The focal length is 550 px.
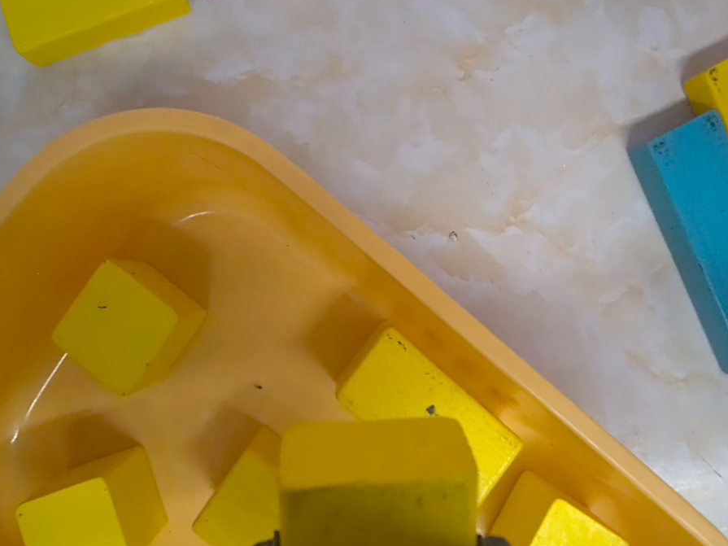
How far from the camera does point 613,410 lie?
0.211 metres

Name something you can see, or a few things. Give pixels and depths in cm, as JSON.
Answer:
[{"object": "yellow block", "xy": [379, 475], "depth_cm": 8.0}, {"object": "orange-yellow tray", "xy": [175, 127], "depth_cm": 14.1}]

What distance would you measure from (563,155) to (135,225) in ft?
0.526

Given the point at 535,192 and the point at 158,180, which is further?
the point at 535,192

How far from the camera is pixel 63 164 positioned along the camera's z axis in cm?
14.0

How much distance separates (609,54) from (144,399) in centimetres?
21.5

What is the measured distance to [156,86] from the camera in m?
0.205

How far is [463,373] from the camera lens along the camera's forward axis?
184mm

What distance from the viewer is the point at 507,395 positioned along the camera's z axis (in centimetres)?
16.2

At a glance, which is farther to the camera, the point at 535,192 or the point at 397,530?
the point at 535,192

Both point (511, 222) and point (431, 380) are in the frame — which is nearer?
point (431, 380)

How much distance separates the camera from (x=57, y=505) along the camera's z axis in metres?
0.170

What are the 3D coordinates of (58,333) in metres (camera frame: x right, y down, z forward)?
(-0.094, 0.017, 0.171)

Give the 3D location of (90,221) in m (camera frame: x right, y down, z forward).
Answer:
(-0.084, -0.015, 0.168)

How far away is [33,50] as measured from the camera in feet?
0.624

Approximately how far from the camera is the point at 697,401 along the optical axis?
212mm

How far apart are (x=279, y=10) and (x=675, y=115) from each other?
0.519 feet

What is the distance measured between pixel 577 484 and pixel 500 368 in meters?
0.083
